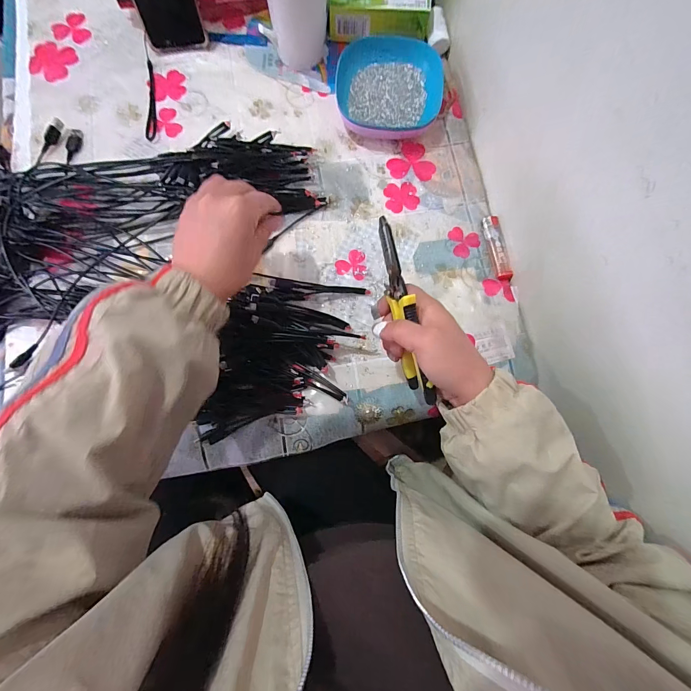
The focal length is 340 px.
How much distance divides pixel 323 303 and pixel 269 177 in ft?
0.57

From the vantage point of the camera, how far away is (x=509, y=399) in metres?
0.27

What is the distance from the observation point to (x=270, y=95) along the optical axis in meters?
0.48

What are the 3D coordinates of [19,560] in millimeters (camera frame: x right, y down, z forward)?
(-194, 128, 206)

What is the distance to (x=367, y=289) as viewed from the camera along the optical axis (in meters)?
0.43

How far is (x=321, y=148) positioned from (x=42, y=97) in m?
0.38

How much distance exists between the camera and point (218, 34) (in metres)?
0.48

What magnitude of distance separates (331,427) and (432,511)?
0.14 metres

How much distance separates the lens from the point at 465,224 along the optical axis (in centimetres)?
45.8

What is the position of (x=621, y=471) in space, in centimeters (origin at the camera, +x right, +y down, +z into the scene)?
(26.3, 12.0, 32.9)

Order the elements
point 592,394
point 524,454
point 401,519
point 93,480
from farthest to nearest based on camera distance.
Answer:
point 592,394
point 401,519
point 524,454
point 93,480

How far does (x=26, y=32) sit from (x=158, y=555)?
0.69 metres

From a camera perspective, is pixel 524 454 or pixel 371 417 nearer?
pixel 524 454

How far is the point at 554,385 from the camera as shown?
401 millimetres

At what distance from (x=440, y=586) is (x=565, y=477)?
5.29 inches

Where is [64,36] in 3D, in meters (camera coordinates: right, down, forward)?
(-0.387, -0.427, 0.476)

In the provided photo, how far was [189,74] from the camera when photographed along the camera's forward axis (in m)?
0.48

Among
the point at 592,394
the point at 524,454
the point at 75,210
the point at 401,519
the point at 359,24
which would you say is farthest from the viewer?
the point at 359,24

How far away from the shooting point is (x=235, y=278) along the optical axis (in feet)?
0.96

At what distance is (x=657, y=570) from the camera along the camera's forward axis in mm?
241

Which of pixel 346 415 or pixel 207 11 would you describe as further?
pixel 207 11

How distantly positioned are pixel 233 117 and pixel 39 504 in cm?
47.8

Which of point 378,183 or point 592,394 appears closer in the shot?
point 592,394
